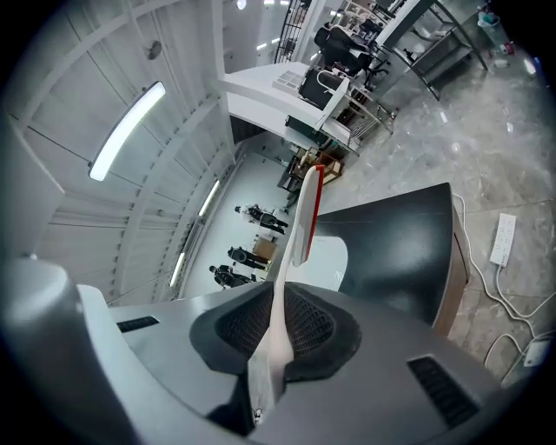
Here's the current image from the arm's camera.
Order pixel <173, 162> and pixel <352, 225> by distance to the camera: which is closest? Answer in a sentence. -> Pixel <352, 225> is in front.
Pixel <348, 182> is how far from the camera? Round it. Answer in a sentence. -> It's about 1.8m away.
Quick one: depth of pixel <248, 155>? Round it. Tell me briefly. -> Looks like 4.6m.
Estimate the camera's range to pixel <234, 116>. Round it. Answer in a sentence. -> It's about 2.6m away.
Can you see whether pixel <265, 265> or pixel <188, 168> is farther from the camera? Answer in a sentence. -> Pixel <265, 265> is further away.
